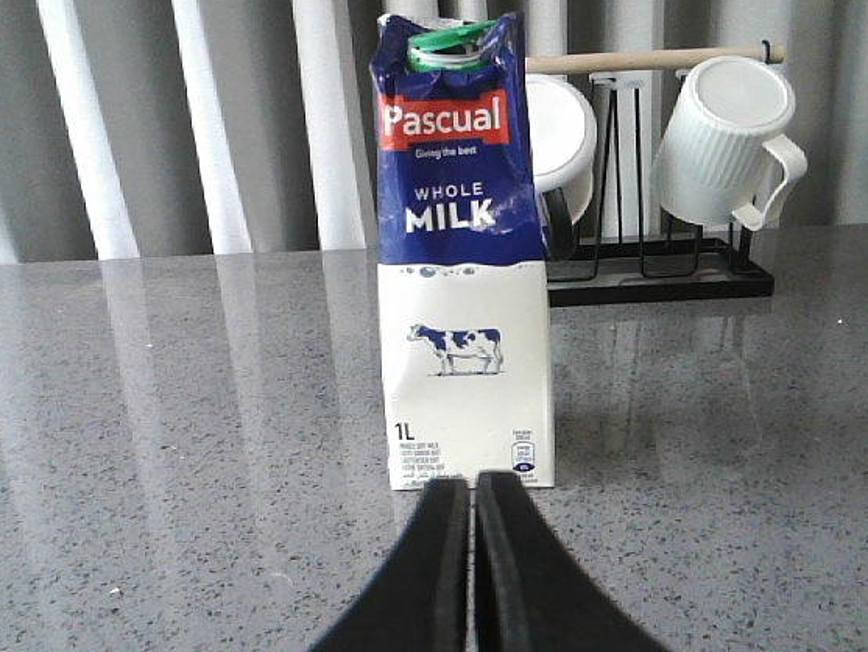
Edge to edge, how wide is the cup at column 722, row 142 (metres)? Leave out the unit. 0.099
